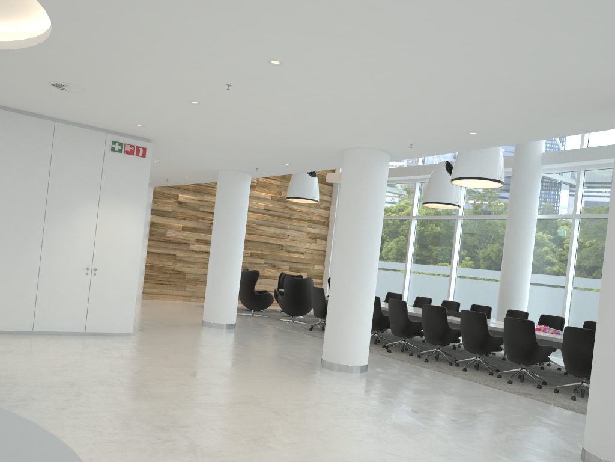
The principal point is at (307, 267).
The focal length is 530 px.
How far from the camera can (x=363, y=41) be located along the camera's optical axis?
3961 mm

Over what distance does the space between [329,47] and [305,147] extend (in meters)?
3.57

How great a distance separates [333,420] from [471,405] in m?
2.08

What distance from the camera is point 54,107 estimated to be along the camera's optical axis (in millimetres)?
6965

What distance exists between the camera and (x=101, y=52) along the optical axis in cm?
477

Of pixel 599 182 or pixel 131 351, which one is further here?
pixel 599 182

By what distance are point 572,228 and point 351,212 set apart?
278 inches

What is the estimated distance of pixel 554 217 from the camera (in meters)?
12.3

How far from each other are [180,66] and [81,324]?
15.1 feet

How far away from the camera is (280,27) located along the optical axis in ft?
12.7

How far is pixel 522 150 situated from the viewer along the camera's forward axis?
1231cm

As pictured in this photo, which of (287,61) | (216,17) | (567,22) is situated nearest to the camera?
(567,22)

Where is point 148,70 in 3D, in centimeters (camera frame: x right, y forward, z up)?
(-153, 513, 190)

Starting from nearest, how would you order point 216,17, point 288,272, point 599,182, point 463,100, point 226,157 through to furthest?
point 216,17 < point 463,100 < point 226,157 < point 599,182 < point 288,272

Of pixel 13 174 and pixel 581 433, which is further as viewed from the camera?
pixel 13 174

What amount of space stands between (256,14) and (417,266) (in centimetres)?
1253

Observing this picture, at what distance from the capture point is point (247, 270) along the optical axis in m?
13.5

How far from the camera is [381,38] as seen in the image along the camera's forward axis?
12.7 feet

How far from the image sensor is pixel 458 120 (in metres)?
5.63

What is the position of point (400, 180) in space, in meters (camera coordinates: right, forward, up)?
(2.83, 16.12, 2.63)

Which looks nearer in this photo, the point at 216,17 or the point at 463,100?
the point at 216,17

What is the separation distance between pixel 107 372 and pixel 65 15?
356 cm

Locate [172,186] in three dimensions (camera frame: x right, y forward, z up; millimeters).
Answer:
(-3782, 14940, 2273)
